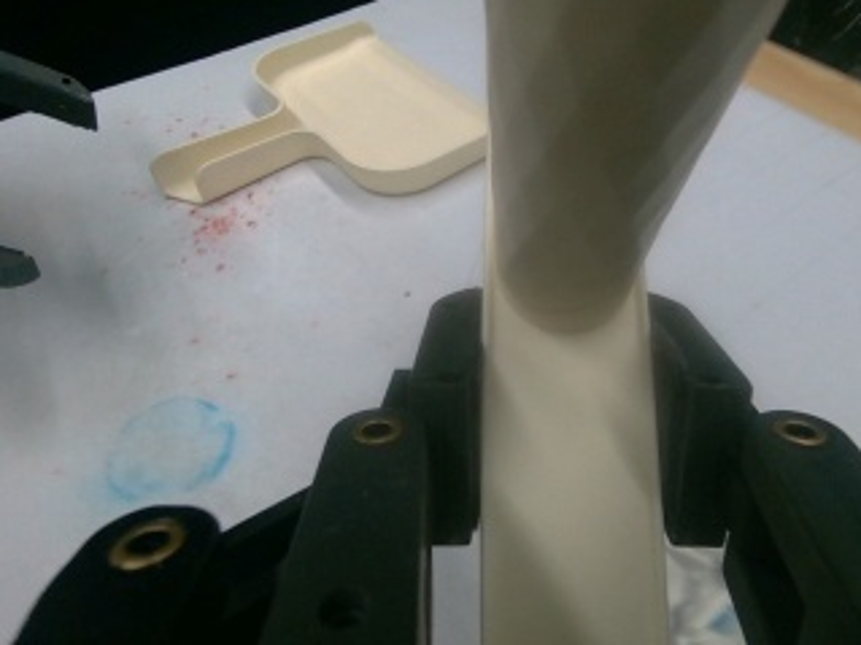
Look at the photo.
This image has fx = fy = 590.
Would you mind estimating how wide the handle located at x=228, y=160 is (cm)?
3.1
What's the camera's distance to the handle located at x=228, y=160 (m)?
0.313
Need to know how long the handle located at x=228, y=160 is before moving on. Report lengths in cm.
8.3
